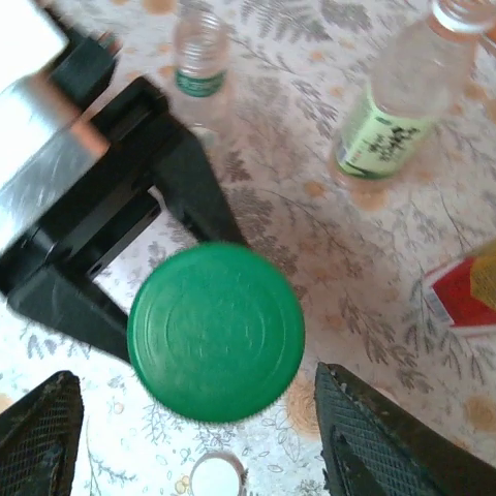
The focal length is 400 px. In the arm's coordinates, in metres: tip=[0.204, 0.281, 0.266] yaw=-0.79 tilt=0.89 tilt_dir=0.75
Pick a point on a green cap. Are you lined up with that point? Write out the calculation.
Green cap: at (215, 328)
Where the gripper would land if lowered vertically: (199, 386)
Error right in the picture ≈ 0.003 m
Error up in the picture ≈ 0.010 m
Picture right, in the arm's axes = (cos(yaw), sin(yaw)) = (cos(-0.79), sin(-0.79)) = (0.704, -0.710)
Picture up, in the arm's axes = (-sin(yaw), cos(yaw)) = (0.710, 0.704)
Move = error right * picture right + error up * picture up = 0.003 * (0.704, -0.710) + 0.010 * (0.710, 0.704) = (0.009, 0.005) m
Target = tip + move = (0.204, 0.281) + (0.009, 0.005) = (0.213, 0.286) m
Length of the move = sqrt(0.009^2 + 0.005^2) = 0.010 m
Lined up (within 0.02 m)? 0.010 < 0.02, so yes
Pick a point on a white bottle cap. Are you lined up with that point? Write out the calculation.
White bottle cap: at (217, 472)
Where the gripper would land if lowered vertically: (199, 386)
Error right in the picture ≈ 0.022 m
Error up in the picture ≈ -0.040 m
Picture right, in the arm's axes = (cos(yaw), sin(yaw)) = (cos(-0.79), sin(-0.79)) = (0.704, -0.710)
Picture up, in the arm's axes = (-sin(yaw), cos(yaw)) = (0.710, 0.704)
Move = error right * picture right + error up * picture up = 0.022 * (0.704, -0.710) + (-0.040) * (0.710, 0.704) = (-0.013, -0.044) m
Target = tip + move = (0.204, 0.281) + (-0.013, -0.044) = (0.191, 0.237) m
Length of the move = sqrt((-0.013)^2 + (-0.044)^2) = 0.046 m
Lined up (within 0.02 m)? 0.046 >= 0.02, so no
